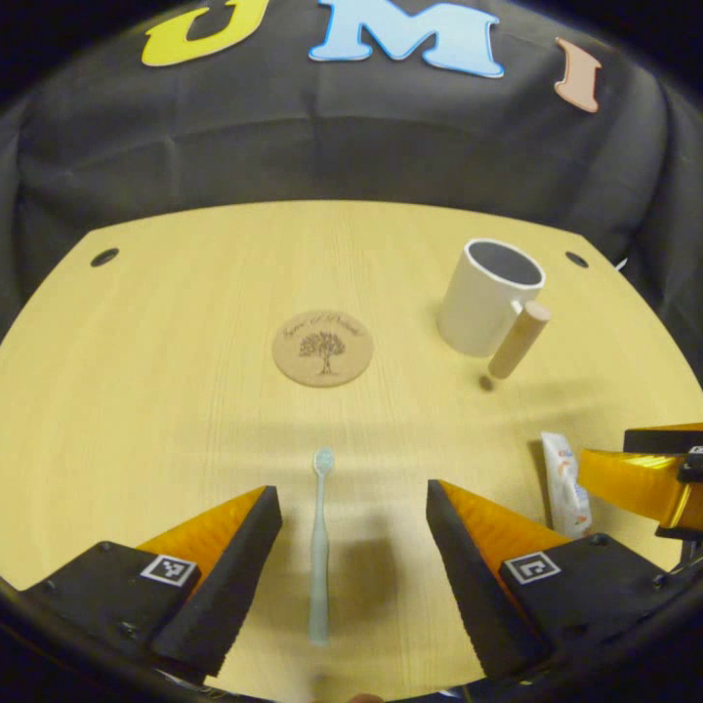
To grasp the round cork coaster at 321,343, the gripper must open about 9cm.
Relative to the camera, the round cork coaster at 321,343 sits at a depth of 28cm.
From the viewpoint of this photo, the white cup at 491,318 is 25cm away.
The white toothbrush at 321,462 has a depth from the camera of 22cm.
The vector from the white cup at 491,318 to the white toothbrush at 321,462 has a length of 19cm.
